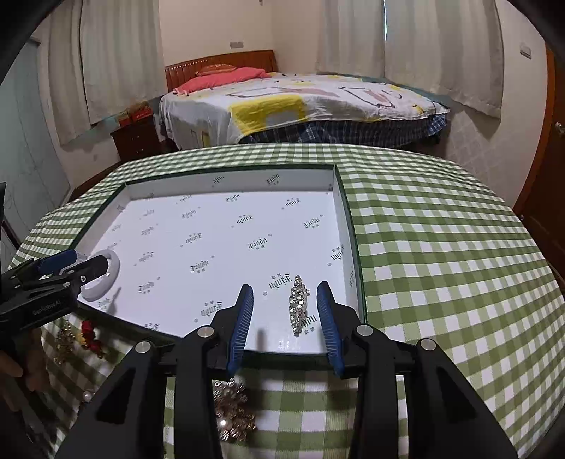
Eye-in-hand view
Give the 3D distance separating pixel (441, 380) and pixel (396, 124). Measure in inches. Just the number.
40.5
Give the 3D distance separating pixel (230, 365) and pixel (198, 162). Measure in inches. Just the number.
17.4
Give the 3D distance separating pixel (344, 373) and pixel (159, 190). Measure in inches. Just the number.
13.0
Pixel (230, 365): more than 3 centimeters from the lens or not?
yes
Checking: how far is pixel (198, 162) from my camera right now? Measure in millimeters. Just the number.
420
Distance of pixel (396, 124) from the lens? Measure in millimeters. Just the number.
793
